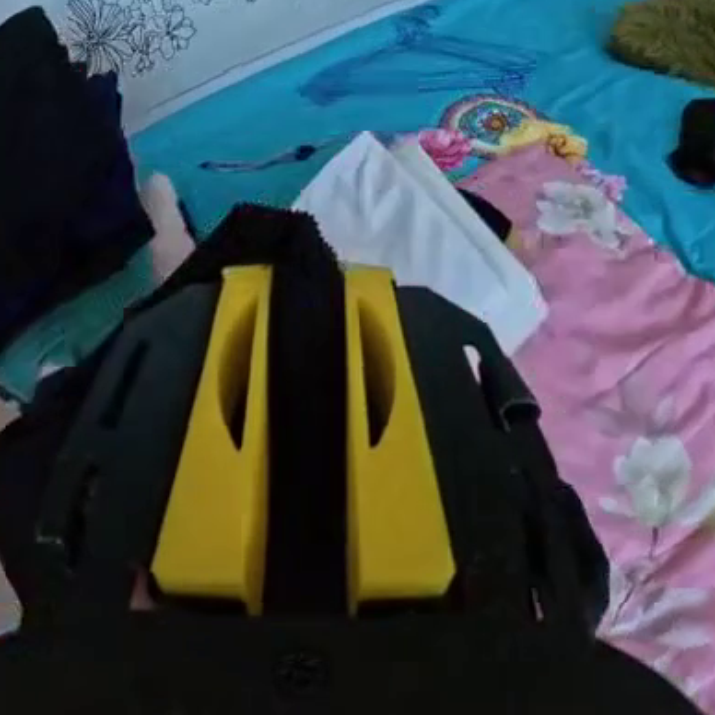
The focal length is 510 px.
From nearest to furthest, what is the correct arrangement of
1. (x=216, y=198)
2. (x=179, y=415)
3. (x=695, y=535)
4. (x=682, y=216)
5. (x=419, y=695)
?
(x=419, y=695)
(x=179, y=415)
(x=695, y=535)
(x=682, y=216)
(x=216, y=198)

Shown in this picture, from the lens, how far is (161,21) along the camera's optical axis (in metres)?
0.725

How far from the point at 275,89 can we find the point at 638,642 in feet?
3.103

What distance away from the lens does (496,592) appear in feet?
0.207

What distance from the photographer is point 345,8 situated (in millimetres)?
843

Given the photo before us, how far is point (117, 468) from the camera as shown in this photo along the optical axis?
71 mm

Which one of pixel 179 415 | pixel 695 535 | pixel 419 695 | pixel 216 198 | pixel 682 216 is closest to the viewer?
pixel 419 695

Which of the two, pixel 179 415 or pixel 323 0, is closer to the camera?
pixel 179 415

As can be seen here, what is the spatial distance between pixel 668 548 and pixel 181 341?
0.481 m

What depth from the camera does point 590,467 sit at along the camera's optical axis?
0.458 m

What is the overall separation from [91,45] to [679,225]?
3.126ft

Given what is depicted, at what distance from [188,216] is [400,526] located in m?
0.722

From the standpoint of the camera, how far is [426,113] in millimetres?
761

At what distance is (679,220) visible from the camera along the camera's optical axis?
0.564 m

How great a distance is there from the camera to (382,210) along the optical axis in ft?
1.513

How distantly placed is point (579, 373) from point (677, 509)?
163mm

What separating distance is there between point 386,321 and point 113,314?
0.505m

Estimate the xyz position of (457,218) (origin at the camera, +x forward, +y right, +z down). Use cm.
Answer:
(44.5, 9.1, -12.2)

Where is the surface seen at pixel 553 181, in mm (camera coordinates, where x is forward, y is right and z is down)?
(627, 263, -222)

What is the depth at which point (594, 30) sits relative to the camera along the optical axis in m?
0.786

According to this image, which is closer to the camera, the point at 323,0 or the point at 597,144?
the point at 597,144

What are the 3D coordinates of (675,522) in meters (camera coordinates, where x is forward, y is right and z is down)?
(0.418, 0.289, 0.158)

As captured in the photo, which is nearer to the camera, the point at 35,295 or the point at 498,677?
the point at 498,677
